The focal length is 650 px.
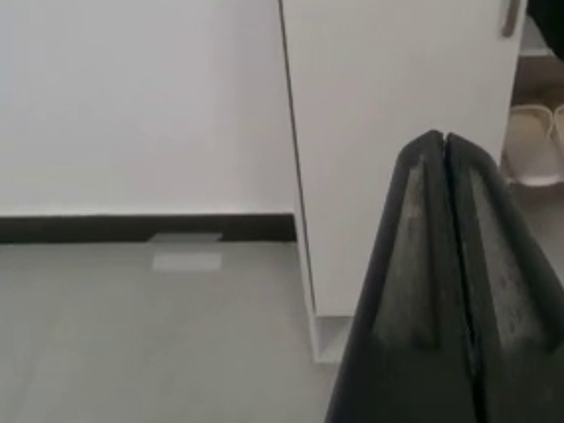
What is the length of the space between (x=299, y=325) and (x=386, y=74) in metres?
0.665

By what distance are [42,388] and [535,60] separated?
105.1cm

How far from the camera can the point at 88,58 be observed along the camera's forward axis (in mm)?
1157

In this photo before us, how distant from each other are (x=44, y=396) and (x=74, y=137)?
18.56 inches

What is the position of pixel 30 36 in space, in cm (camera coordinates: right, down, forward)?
(-41.1, -29.2, 113.5)

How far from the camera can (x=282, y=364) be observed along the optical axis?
48.26 inches

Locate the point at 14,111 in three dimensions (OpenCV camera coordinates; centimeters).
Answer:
(-47.7, -18.3, 125.1)

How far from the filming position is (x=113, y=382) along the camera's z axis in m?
1.239

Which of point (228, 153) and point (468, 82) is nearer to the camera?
point (468, 82)

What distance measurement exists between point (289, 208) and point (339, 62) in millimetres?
676

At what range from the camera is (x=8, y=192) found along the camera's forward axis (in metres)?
1.406

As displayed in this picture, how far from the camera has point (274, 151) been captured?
125.5 centimetres

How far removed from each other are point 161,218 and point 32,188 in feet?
0.836

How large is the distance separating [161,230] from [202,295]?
0.628 ft

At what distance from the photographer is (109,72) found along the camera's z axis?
1.174 m

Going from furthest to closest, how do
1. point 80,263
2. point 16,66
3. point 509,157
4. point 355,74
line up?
point 80,263 > point 16,66 > point 509,157 > point 355,74

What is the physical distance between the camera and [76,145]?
4.269ft

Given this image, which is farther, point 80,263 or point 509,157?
point 80,263

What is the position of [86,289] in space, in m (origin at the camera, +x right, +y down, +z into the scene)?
(-0.389, 0.157, 1.397)

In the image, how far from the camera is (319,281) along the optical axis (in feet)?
3.339

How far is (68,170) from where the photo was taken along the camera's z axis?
1.354 meters

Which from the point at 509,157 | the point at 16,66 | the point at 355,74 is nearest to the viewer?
the point at 355,74

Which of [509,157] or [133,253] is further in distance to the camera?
[133,253]
